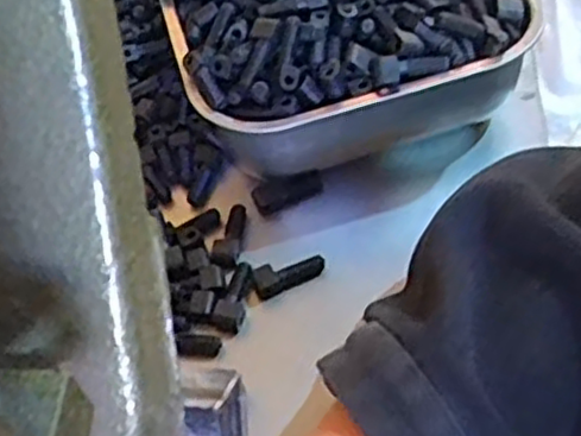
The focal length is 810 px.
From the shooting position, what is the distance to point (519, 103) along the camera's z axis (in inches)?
17.87

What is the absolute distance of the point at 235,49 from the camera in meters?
0.391

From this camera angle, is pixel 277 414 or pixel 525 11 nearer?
pixel 277 414

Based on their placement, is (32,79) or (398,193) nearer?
(32,79)

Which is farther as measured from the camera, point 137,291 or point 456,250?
point 456,250

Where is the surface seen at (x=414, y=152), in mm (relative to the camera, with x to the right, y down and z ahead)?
(65, -35, 440)

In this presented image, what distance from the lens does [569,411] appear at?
28.4 centimetres

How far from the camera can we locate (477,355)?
0.941 ft

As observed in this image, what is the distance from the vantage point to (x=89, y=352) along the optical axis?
128 millimetres

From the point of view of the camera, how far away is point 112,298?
4.96 inches

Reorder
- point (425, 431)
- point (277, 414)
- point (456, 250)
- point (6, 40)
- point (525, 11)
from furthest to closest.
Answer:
point (525, 11) → point (277, 414) → point (456, 250) → point (425, 431) → point (6, 40)

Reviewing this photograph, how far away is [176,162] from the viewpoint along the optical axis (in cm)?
44.7

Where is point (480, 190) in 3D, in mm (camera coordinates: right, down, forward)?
(76, -11, 334)

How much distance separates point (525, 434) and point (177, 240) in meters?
0.192

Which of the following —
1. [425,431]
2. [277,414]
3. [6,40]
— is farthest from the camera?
[277,414]

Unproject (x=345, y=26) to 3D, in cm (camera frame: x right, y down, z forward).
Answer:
(2.6, -9.2, 39.5)

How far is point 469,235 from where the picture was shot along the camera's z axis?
0.319m

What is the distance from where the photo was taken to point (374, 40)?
15.66 inches

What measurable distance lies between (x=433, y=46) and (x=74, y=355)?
293mm

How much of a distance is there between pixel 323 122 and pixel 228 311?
3.90 inches

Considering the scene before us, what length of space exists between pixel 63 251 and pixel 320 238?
0.980ft
